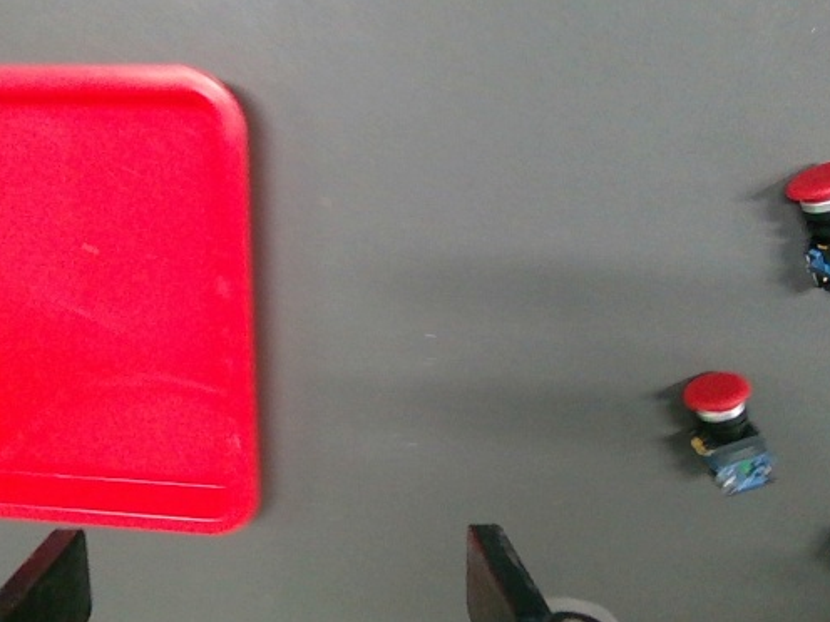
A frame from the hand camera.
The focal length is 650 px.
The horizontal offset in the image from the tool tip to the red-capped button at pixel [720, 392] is 27.2 cm right.
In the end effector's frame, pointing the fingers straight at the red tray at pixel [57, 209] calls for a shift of 17.5 cm left and 11.7 cm up.
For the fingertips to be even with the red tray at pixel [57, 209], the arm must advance 30.1 cm.
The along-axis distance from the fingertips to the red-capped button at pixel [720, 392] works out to 25.9 cm.
